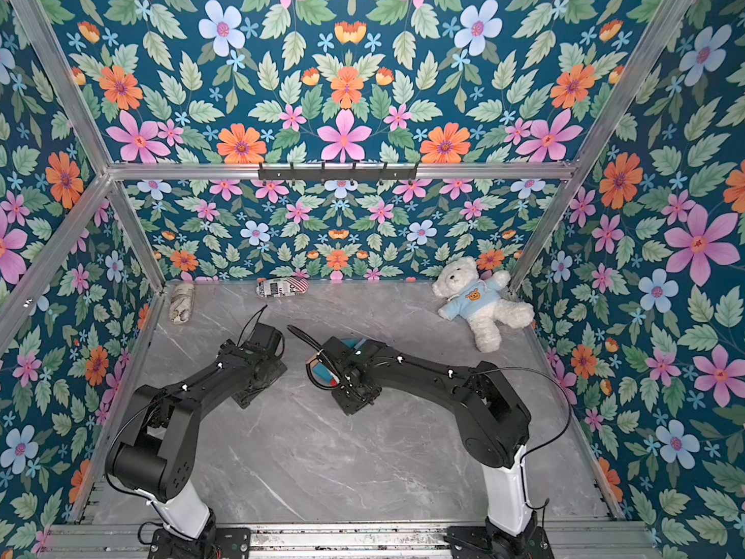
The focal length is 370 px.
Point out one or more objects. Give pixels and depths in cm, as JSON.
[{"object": "map print shoe", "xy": [183, 293], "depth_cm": 115.3}, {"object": "metal hook rail", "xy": [354, 174], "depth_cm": 93.3}, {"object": "white teddy bear blue shirt", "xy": [473, 296], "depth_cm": 107.7}]
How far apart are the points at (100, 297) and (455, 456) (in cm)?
97.0
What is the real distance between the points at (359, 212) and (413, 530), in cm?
80.5
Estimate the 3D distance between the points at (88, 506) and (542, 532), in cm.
97.2
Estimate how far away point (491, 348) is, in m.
1.01
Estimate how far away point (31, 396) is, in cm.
74.3
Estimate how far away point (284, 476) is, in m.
0.85
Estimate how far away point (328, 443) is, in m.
0.89
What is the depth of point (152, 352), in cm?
106.1
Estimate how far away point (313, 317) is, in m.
1.13
